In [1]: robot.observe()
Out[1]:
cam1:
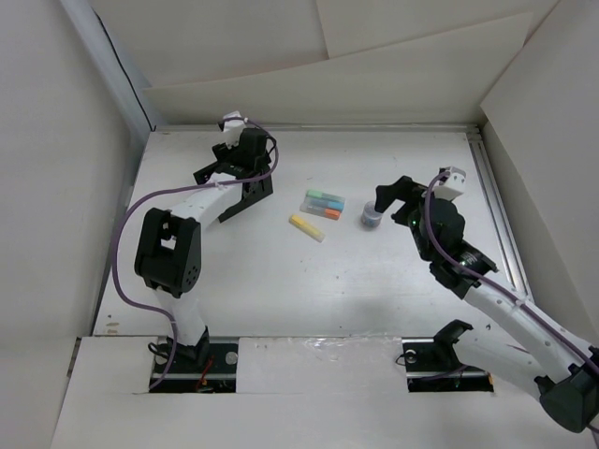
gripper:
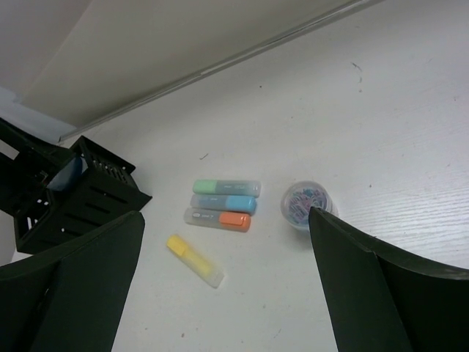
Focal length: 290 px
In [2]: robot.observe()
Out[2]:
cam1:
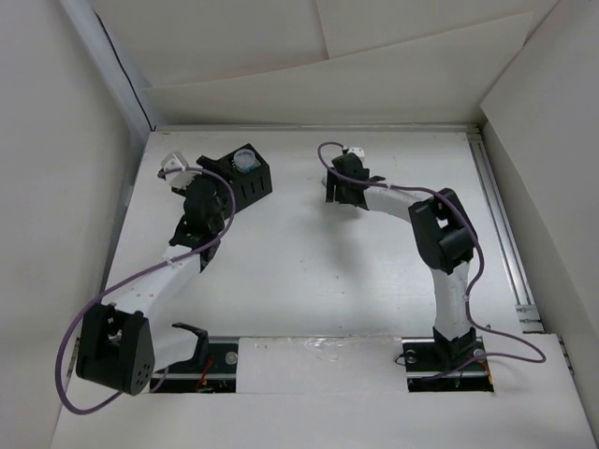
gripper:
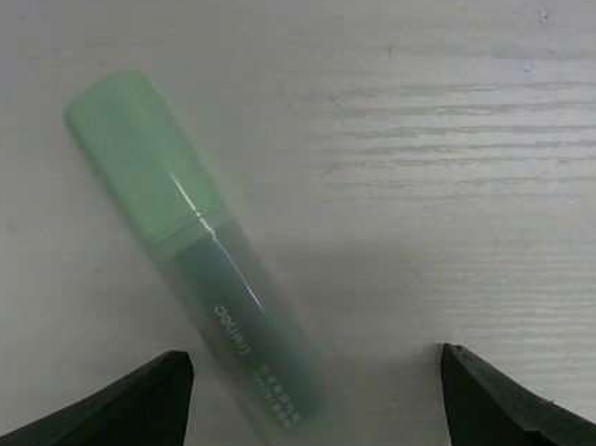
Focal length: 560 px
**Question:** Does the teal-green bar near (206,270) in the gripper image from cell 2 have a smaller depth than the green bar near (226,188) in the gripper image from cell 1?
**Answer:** Yes

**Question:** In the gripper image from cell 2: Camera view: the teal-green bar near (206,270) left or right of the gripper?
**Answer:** Left

